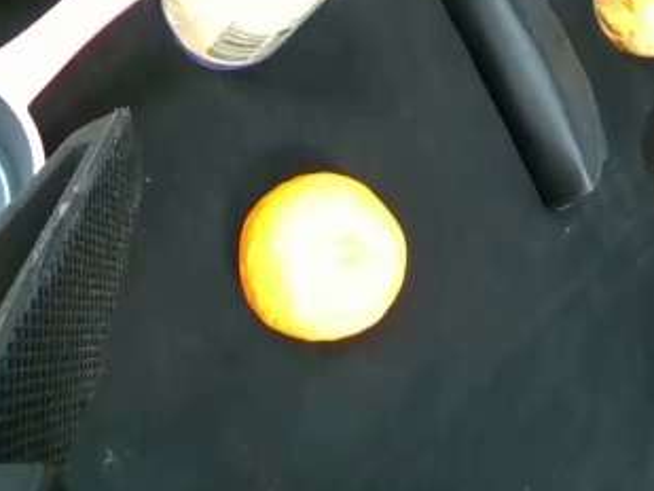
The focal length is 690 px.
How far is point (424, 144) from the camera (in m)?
0.380
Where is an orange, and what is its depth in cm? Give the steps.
Location: (322, 240)
Opposite edges: (240, 257), (405, 257)
Size in pixels = 405 − 240 = 165 px
Physical size ≈ 7.2 cm
Depth = focal length × physical size ÷ size in pixels = 690 × 7.2 ÷ 165 = 30.1 cm
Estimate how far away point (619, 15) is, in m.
0.472
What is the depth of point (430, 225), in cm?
36.6
